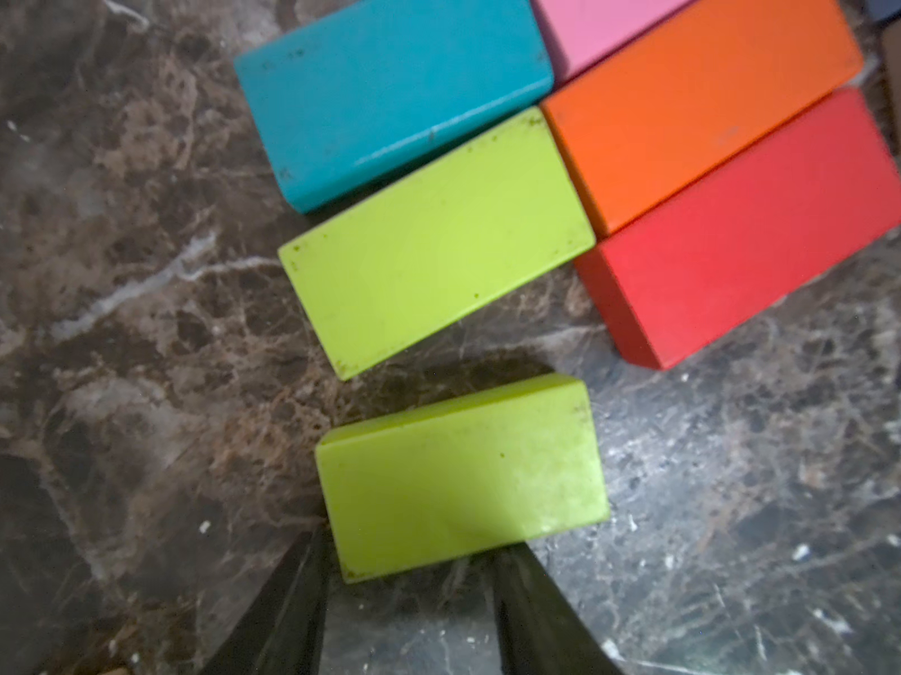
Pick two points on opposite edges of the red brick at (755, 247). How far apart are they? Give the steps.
Physical size ≈ 2.9 cm
Endpoints: (709, 173), (786, 295)
Size in pixels = √((786 − 709)² + (295 − 173)²) = 144 px
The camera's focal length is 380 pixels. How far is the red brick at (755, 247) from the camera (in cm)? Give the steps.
Depth = focal length × physical size ÷ size in pixels = 380 × 2.9 ÷ 144 = 7.7 cm
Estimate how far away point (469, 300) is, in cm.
7.9
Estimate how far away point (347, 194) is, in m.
0.09
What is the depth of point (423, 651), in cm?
10.0
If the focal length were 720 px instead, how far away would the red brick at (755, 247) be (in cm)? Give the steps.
Depth = focal length × physical size ÷ size in pixels = 720 × 2.9 ÷ 144 = 14.5 cm
